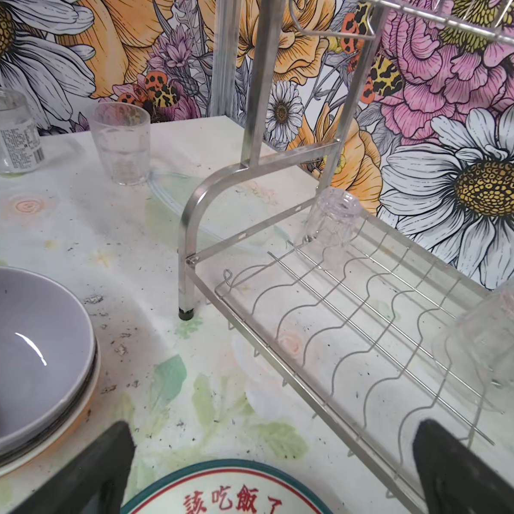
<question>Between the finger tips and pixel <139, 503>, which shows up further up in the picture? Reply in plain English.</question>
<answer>In the picture, the finger tips appear further up.</answer>
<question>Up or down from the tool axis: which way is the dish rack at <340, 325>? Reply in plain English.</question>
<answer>For pointing at the dish rack at <340, 325>, the required vertical shift in the gripper's own frame is down.</answer>
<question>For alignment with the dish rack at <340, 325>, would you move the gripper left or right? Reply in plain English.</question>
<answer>The side of the gripper that the dish rack at <340, 325> is on is the right.</answer>
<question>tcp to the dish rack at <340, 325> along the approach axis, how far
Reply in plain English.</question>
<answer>Along where the gripper points, the separation between its tips and the dish rack at <340, 325> is 232 millimeters.</answer>
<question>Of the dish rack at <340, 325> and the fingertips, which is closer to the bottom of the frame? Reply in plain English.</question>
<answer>The fingertips are nearer the bottom of the frame than the dish rack at <340, 325>.</answer>
